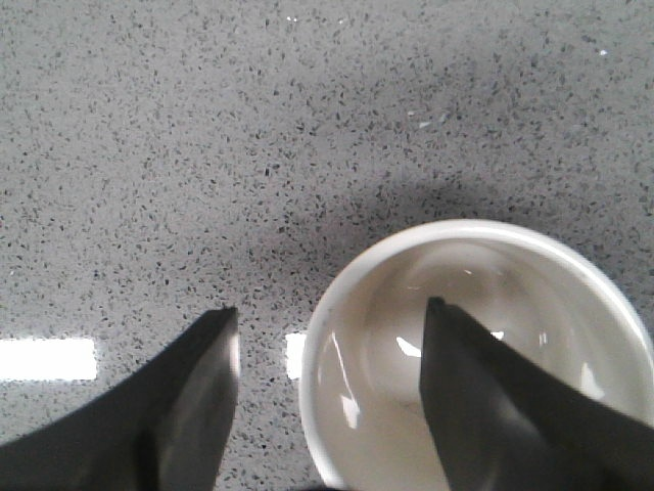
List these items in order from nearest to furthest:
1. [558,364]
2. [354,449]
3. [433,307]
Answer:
[433,307]
[354,449]
[558,364]

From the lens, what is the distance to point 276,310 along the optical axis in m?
0.237

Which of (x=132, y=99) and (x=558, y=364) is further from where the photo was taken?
(x=132, y=99)

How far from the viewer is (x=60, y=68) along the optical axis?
263mm

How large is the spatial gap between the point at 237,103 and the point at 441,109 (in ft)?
0.320

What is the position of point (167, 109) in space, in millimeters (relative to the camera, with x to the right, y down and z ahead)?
(-80, -56, 251)

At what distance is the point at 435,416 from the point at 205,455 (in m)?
0.050

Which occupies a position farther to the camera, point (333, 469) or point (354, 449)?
point (354, 449)

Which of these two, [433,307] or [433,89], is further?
[433,89]

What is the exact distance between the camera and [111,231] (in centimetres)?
25.4

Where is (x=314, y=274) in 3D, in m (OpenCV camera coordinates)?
(-0.006, 0.024, 0.234)

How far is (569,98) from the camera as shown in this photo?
0.217 metres

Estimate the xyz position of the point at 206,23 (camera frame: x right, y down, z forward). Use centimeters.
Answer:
(-6.0, -9.9, 24.9)

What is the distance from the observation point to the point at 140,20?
0.840ft

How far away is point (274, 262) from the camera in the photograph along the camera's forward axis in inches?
9.36

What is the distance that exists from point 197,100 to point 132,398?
195 mm

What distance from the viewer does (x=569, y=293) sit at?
6.37 inches

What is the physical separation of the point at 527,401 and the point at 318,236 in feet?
0.534

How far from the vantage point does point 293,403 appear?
23.3 centimetres

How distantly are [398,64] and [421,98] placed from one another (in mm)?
19

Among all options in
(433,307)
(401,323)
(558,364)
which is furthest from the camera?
(401,323)

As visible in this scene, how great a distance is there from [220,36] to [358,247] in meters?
0.124

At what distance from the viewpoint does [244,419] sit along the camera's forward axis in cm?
23.7
